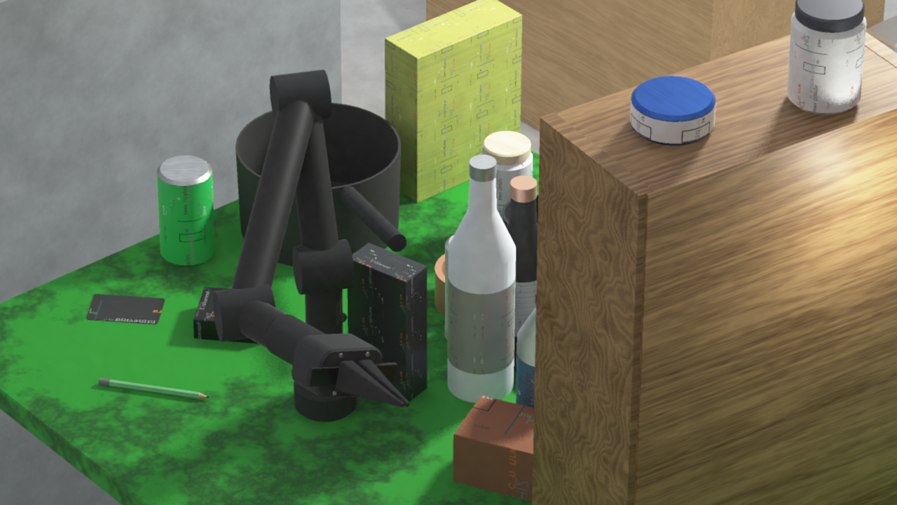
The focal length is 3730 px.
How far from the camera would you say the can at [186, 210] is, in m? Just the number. 4.44
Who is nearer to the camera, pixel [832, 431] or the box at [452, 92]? pixel [832, 431]
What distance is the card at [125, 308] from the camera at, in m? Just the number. 4.42
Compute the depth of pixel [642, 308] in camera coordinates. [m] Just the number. 3.71
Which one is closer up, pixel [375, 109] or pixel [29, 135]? pixel [29, 135]
